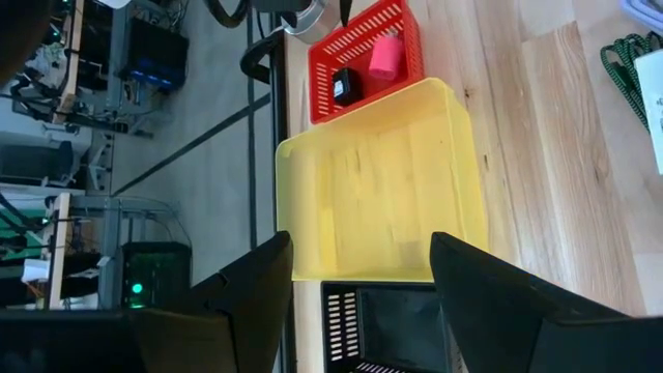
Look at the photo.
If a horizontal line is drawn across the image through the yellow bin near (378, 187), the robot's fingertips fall below it.
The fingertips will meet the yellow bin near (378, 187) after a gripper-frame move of 4.5 centimetres right, 8.5 centimetres down and 30.2 centimetres forward.
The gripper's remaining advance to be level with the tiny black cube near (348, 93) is 35.3 centimetres.
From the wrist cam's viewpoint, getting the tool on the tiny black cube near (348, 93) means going up.
